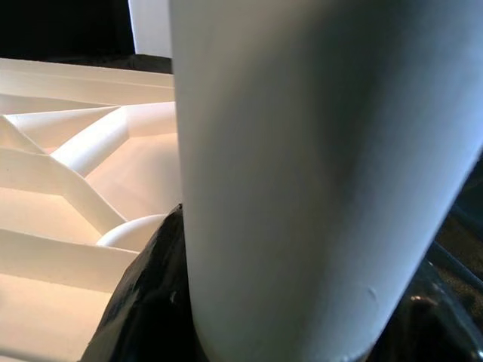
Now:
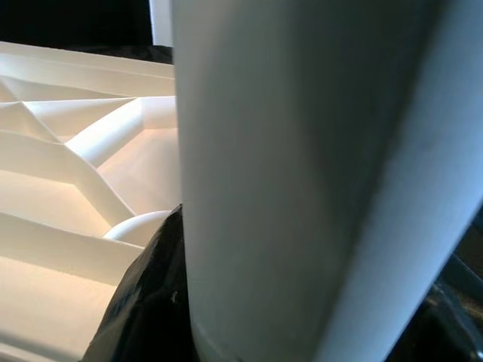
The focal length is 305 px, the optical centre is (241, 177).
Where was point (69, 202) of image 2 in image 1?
[58, 213]
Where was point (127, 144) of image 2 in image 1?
[113, 152]
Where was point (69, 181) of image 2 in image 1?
[57, 192]
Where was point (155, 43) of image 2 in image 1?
[137, 52]
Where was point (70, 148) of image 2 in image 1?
[56, 158]
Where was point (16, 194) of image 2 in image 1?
[1, 208]
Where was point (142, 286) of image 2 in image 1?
on the gripper
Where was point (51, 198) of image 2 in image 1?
[39, 210]
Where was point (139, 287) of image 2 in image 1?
on the gripper
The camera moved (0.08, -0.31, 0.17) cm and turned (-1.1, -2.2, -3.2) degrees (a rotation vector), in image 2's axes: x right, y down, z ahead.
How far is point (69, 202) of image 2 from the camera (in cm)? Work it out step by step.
In image 1: (58, 213)
Lens distortion: small
Corrected for the turn = (58, 213) rotated by (1.1, 2.2, 3.2) degrees = (72, 197)
Parallax in y = 197 - 202 = -5 px, too small to triangulate
Estimated depth ≈ 18.1 cm
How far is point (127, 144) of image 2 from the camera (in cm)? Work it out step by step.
In image 1: (113, 152)
Lens distortion: small
Corrected for the turn = (113, 152) rotated by (1.1, 2.2, 3.2) degrees = (128, 140)
Parallax in y = 140 - 144 = -4 px, too small to triangulate
Estimated depth ≈ 24.8 cm
